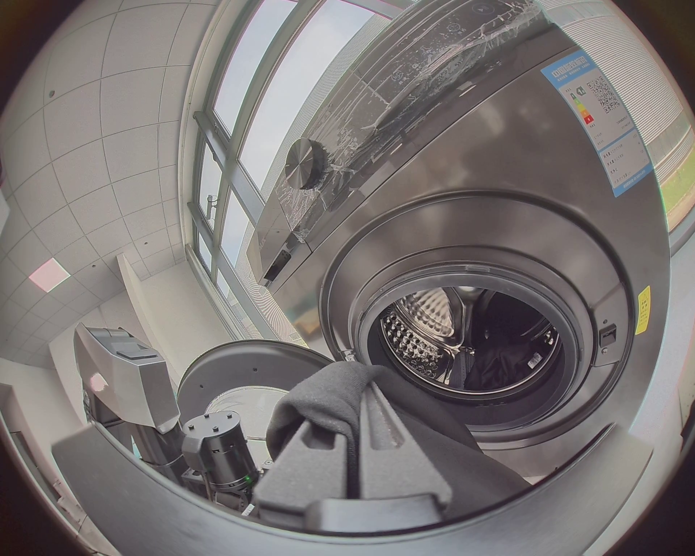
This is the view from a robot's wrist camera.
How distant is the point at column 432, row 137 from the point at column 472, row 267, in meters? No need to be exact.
0.12 meters

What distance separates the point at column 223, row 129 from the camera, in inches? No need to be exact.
49 inches

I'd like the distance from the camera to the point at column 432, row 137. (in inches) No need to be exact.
5 inches

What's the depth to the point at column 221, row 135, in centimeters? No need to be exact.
127 centimeters

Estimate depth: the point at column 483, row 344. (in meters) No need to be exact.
0.39 meters

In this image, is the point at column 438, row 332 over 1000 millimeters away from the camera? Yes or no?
No

